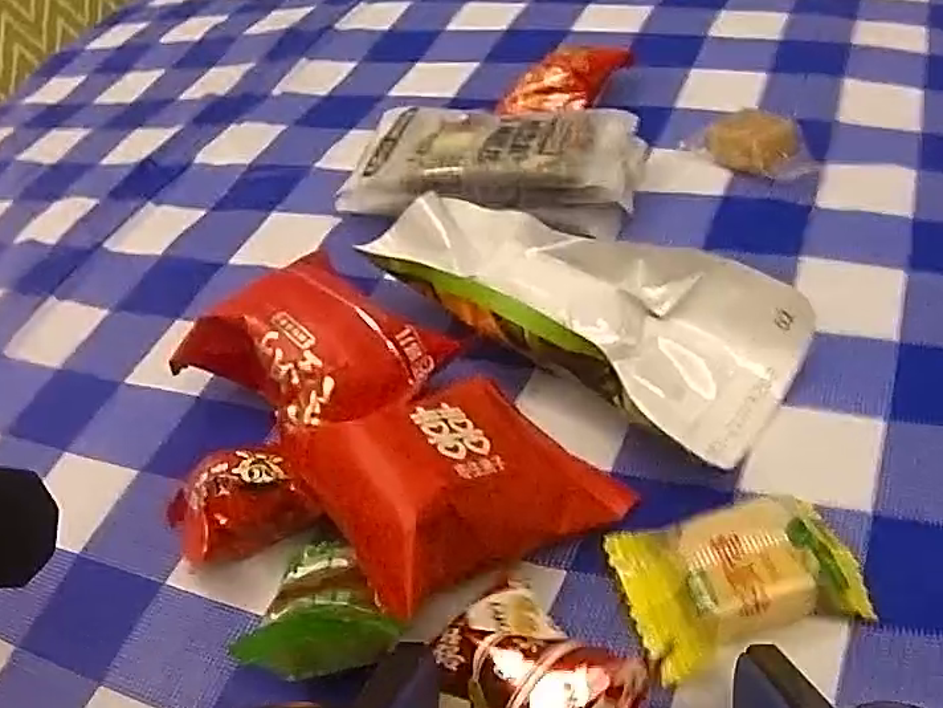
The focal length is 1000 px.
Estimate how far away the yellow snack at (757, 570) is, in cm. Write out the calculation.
True span ≈ 4.2 cm
Endpoints: (630, 613), (841, 542)
Span in the image = √((841 − 630)² + (613 − 542)²) = 223 px
Depth = focal length × true span / span in the image = 1000 × 4.2 / 223 = 18.8 cm
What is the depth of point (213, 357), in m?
0.230
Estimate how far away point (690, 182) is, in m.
0.291
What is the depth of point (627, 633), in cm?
18.2
